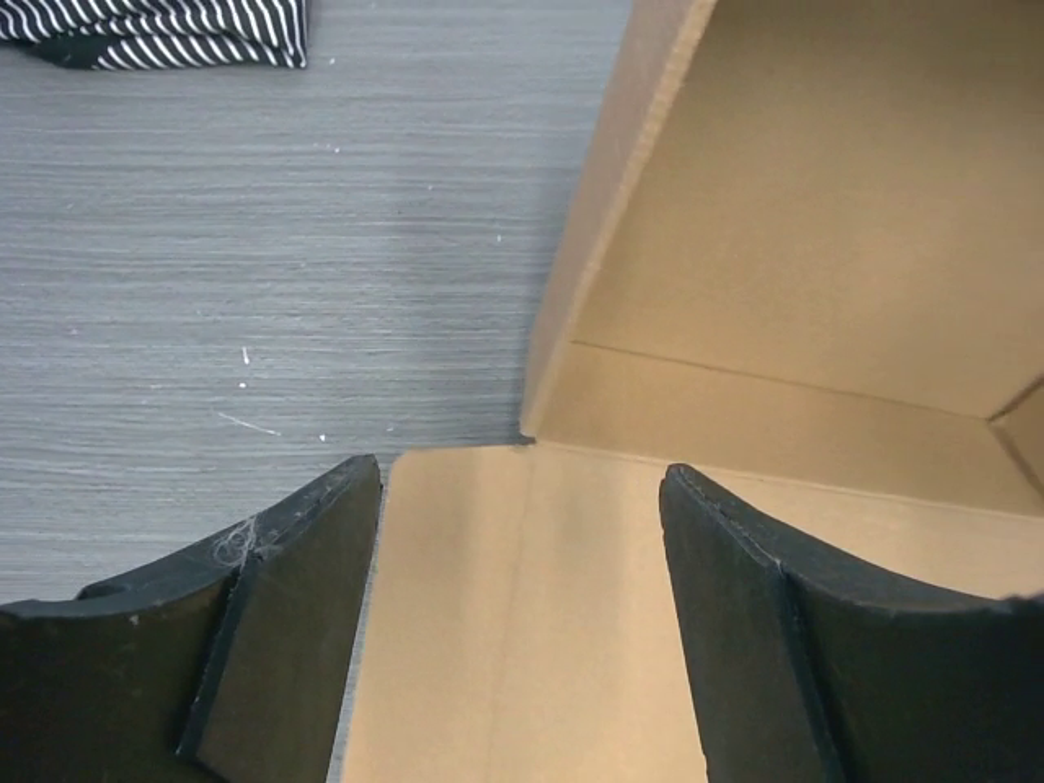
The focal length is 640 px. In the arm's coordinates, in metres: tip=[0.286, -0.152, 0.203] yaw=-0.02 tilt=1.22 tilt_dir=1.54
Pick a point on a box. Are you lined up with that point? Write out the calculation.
Box: pixel (791, 309)
Where the gripper would land if lowered vertically: (499, 549)
Offset right in the image ~ 0.128 m
Offset up in the image ~ 0.099 m
Image right, in the arm's axes = (cos(yaw), sin(yaw)) = (cos(-0.02), sin(-0.02)) = (1.000, -0.020)
Image up, in the arm's axes = (-sin(yaw), cos(yaw)) = (0.020, 1.000)
Move = offset right * image right + offset up * image up = 0.128 * (1.000, -0.020) + 0.099 * (0.020, 1.000) = (0.130, 0.096) m
New position = tip + move = (0.286, -0.152) + (0.130, 0.096) = (0.416, -0.056) m
Length of the move = sqrt(0.130**2 + 0.096**2) = 0.162 m
Lined up (within 0.02 m)? 0.162 >= 0.02, so no
